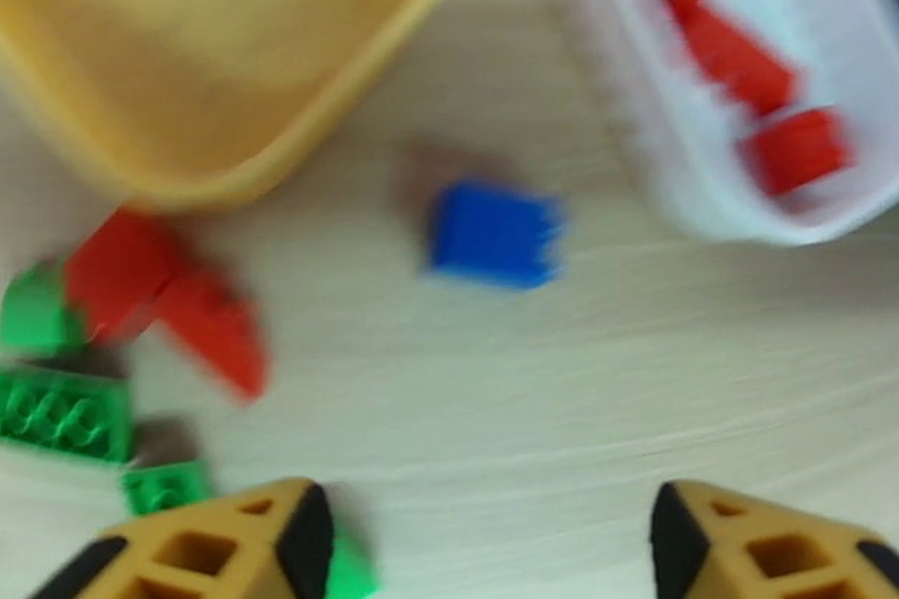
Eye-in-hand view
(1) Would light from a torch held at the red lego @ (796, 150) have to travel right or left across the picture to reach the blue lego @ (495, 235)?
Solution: Left
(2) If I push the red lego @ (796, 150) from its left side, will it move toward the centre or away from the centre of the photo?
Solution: Away from the centre
